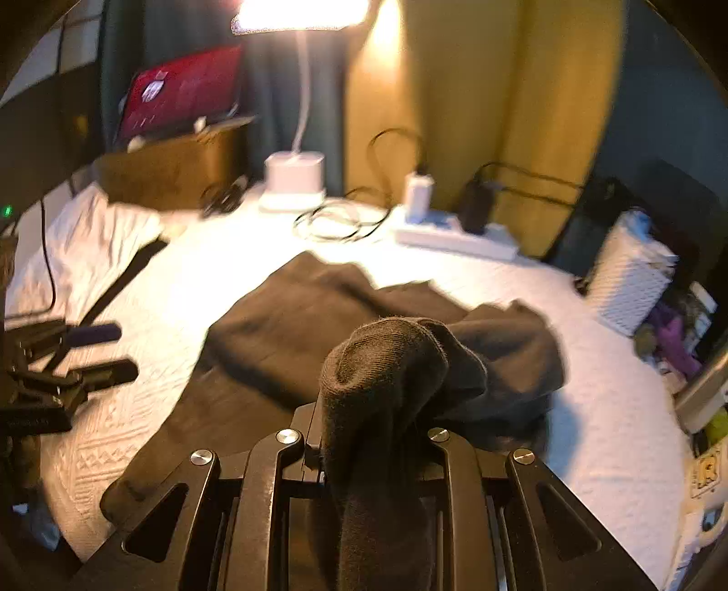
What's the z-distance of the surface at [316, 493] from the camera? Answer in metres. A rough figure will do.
0.07
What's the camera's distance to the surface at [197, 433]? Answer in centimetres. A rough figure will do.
15
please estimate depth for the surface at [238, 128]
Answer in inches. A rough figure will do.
14
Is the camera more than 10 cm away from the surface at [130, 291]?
yes
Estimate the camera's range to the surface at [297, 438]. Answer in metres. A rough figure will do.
0.08
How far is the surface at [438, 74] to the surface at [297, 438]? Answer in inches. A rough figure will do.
15
